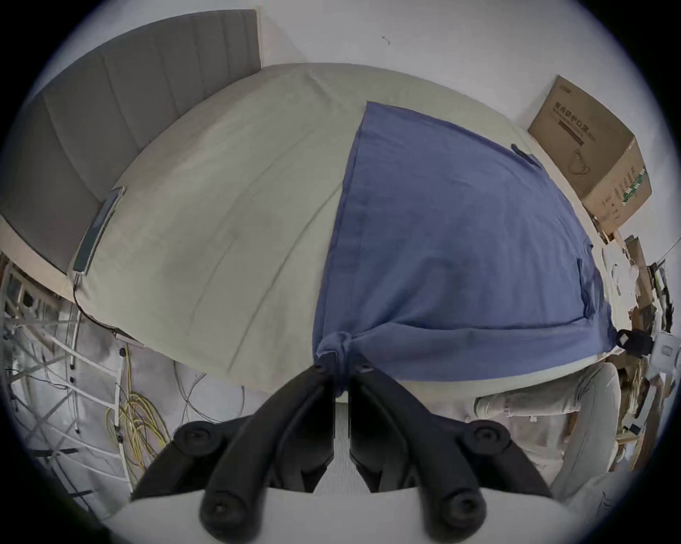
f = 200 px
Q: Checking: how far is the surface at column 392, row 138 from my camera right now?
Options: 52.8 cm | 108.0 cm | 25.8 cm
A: 25.8 cm
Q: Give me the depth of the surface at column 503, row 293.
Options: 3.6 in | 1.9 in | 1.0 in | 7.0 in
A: 7.0 in
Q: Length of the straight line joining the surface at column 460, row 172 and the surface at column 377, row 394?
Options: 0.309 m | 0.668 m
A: 0.309 m
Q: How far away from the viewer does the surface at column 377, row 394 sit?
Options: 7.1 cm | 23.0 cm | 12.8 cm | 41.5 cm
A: 7.1 cm
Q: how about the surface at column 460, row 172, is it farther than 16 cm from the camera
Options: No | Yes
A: Yes
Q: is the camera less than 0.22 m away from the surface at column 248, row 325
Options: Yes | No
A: Yes
